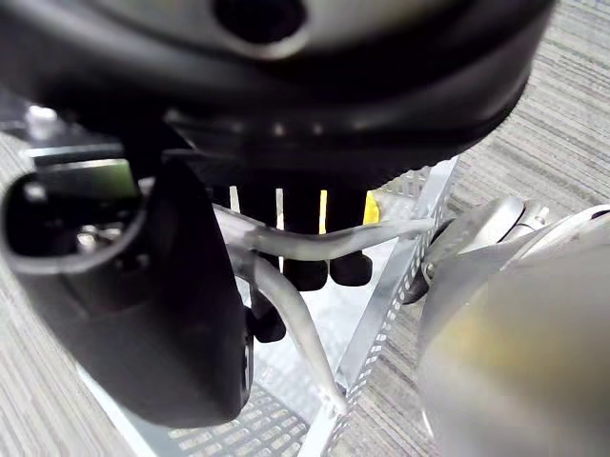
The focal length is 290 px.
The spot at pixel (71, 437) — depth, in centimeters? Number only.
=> 76.6
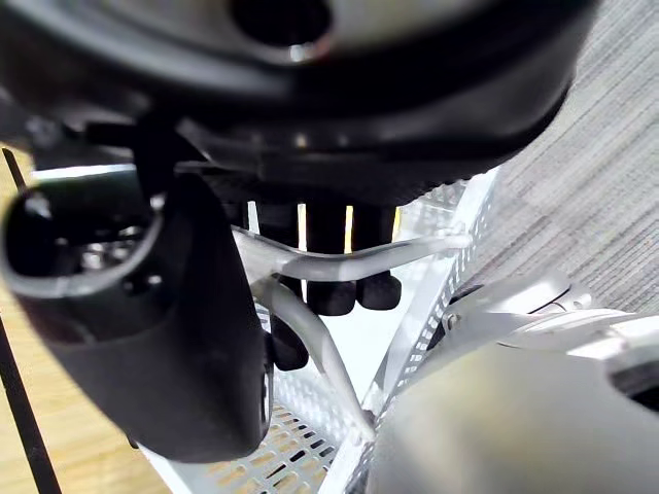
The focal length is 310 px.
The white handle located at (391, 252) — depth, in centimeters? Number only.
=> 10.5
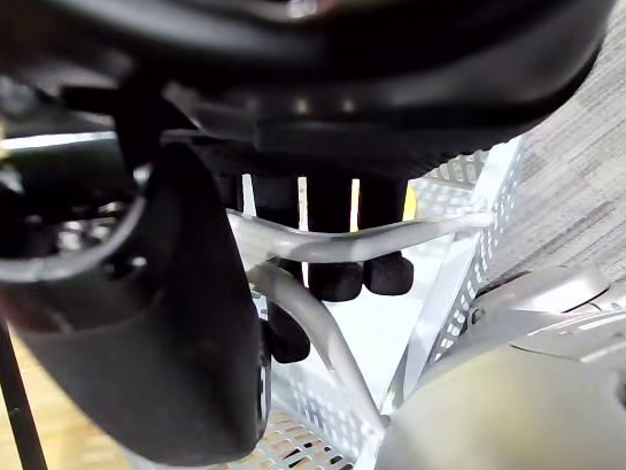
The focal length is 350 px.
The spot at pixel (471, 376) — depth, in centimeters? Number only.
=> 15.4
